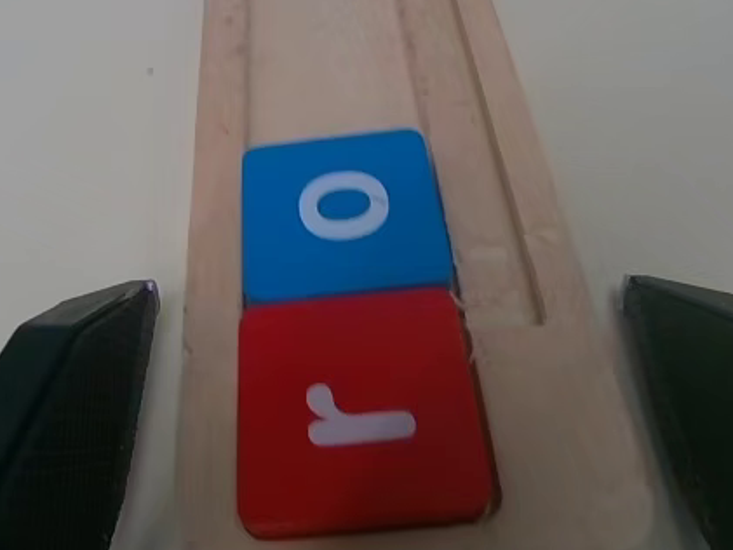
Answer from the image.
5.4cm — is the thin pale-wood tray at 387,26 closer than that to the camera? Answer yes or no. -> no
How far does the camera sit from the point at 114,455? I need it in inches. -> 3.3in
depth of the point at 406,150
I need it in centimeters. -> 10.6cm
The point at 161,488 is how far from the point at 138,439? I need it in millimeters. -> 8mm
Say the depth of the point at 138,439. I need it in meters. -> 0.101m
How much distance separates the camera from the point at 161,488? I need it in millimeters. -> 97mm
